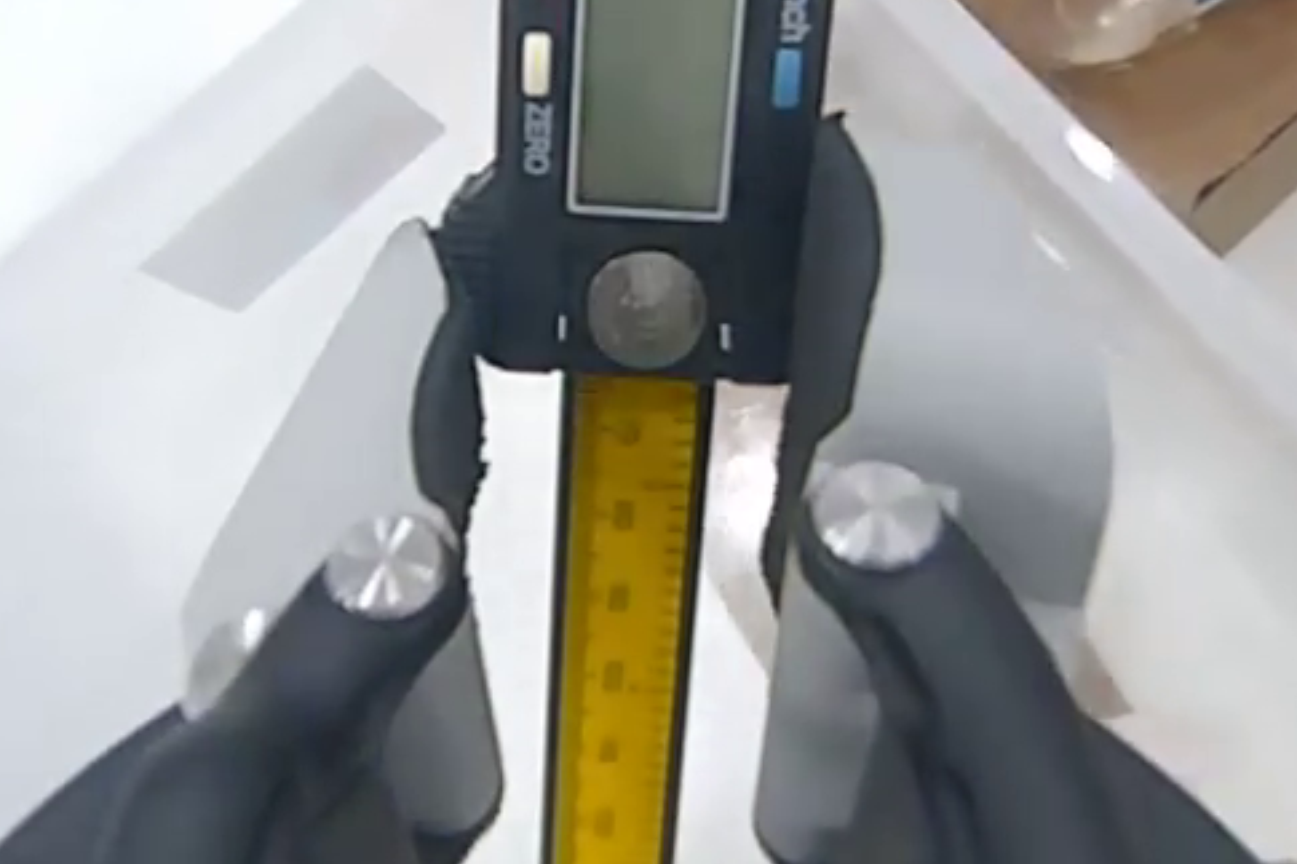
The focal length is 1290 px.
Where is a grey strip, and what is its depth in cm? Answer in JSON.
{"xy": [362, 132], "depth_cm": 24.9}
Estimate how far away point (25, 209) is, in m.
0.367
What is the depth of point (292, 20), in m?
0.224
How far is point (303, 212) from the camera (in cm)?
25.4
